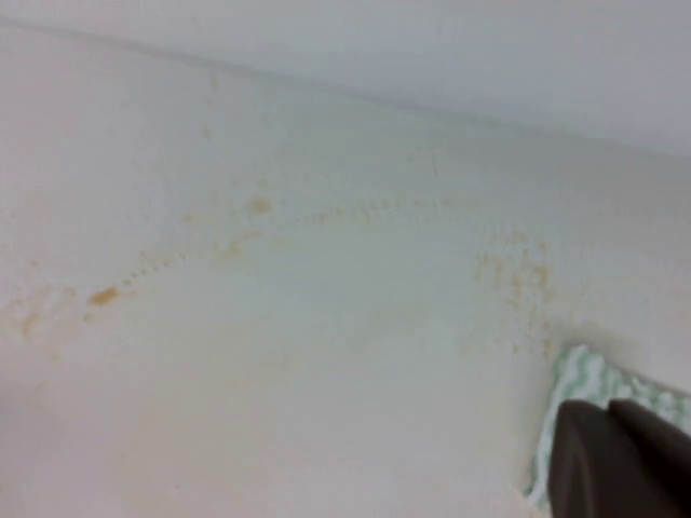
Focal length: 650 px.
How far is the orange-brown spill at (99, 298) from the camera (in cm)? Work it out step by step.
True size ≈ 2.4 cm
Endpoints: (89, 304), (117, 290)
Apparent size = √((117 − 89)² + (304 − 290)²) = 31 px
Distance = focal length × true size / apparent size = 650 × 2.4 / 31 = 50.3 cm
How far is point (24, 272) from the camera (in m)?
0.544
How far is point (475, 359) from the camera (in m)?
0.454
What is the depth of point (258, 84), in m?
0.591
